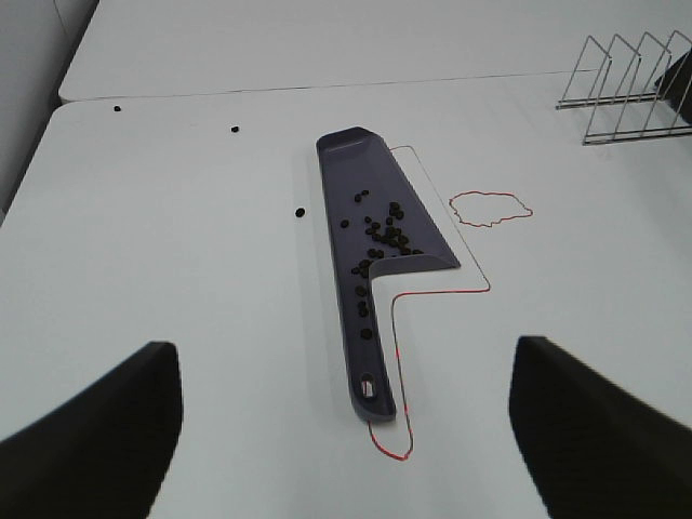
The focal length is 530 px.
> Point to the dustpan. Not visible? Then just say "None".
<363, 315>
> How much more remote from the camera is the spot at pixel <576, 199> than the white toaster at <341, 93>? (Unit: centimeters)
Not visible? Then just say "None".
None
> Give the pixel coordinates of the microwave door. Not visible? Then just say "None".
None
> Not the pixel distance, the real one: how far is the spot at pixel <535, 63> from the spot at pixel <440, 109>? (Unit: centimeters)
18.2
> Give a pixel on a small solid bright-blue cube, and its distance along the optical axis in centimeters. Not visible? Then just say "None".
None
